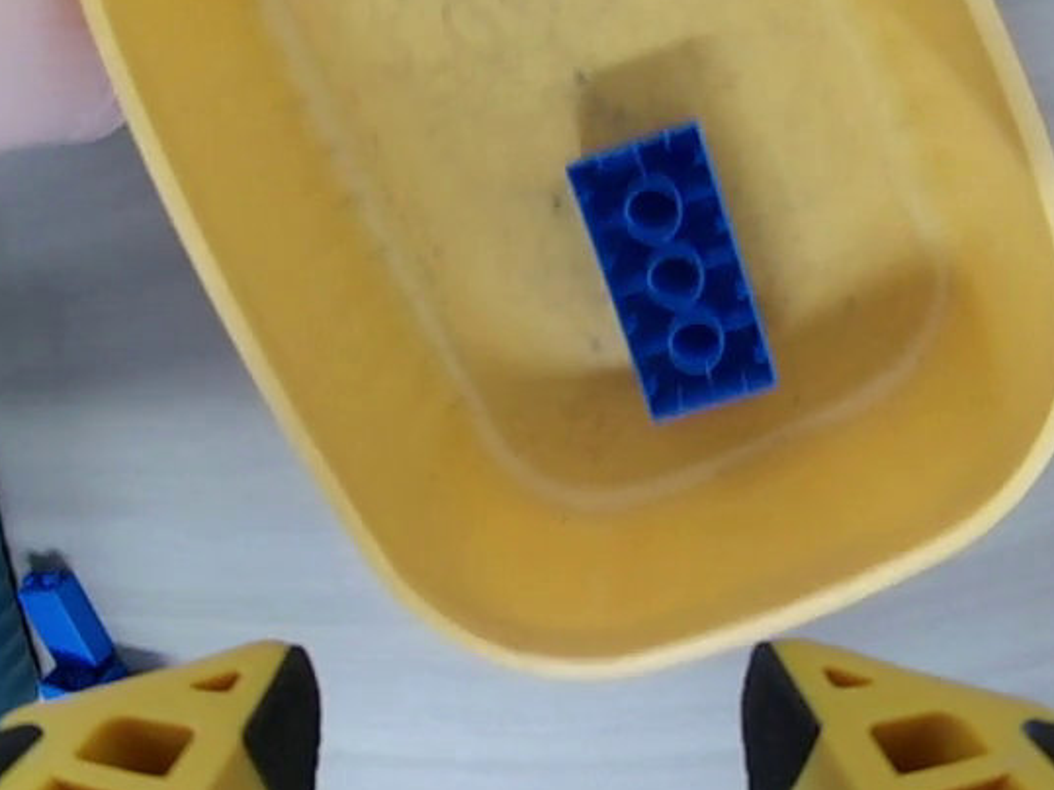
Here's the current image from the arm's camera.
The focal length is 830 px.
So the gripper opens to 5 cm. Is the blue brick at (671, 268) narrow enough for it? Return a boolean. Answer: true
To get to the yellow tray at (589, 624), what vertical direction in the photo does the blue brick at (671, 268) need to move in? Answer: down
